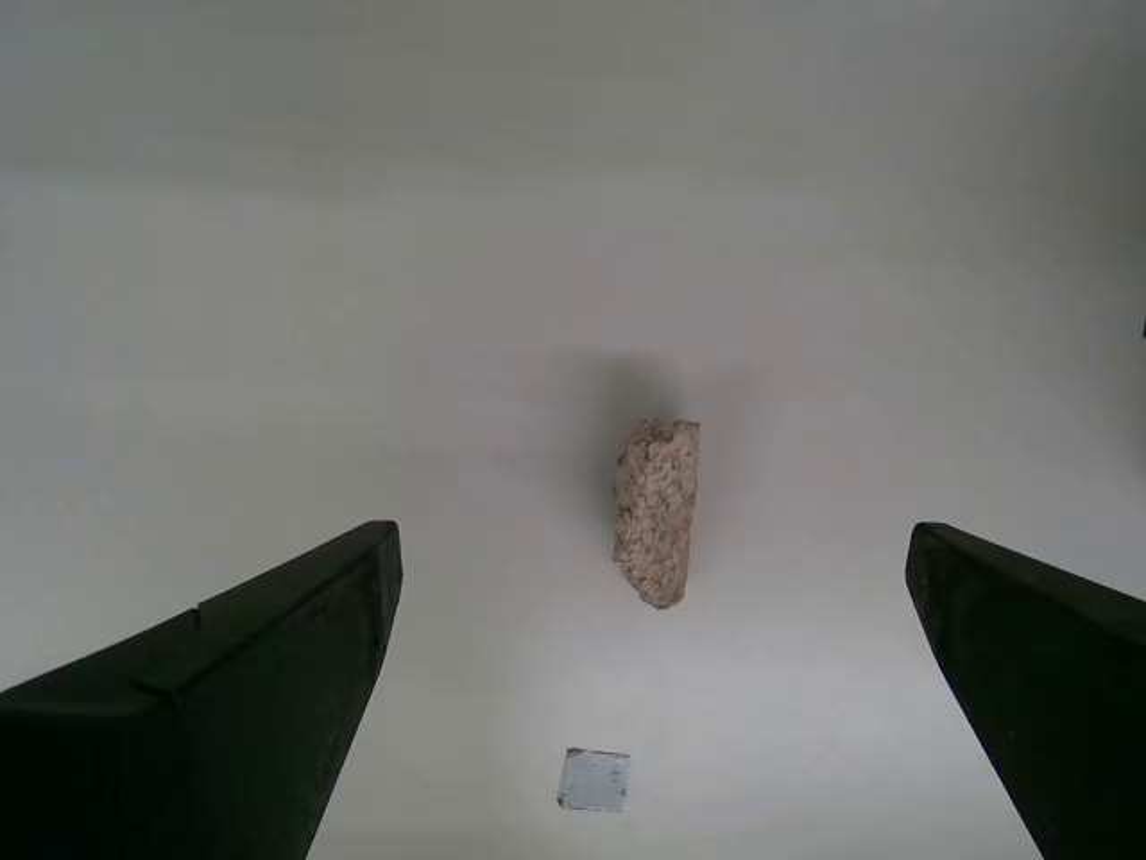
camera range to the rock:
21.4 cm
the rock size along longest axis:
6.1 cm
